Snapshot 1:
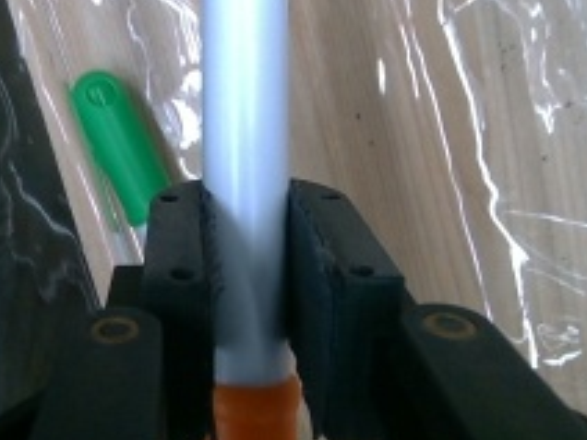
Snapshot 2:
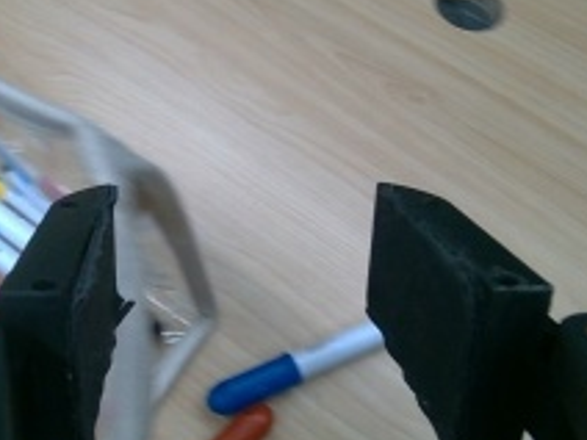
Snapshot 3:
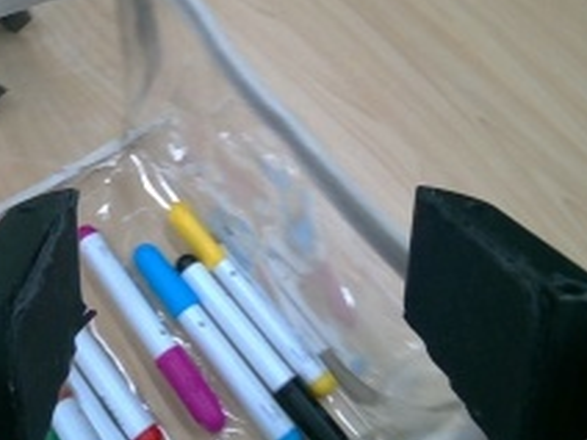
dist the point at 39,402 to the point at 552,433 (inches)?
2.5 inches

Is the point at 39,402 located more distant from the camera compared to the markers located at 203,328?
No

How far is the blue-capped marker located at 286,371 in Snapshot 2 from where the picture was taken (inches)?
11.9 inches

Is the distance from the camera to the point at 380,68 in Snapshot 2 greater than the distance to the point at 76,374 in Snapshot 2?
Yes

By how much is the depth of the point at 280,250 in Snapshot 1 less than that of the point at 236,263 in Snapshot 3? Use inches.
9.2 inches

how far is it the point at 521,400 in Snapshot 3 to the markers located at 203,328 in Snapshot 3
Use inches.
10.0 inches

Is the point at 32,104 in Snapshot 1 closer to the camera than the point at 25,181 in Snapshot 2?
Yes

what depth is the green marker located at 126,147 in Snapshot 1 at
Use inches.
6.6 inches

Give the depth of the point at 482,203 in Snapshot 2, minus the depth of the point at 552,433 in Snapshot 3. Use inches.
11.8 inches

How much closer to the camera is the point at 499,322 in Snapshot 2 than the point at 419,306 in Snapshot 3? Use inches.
1.1 inches

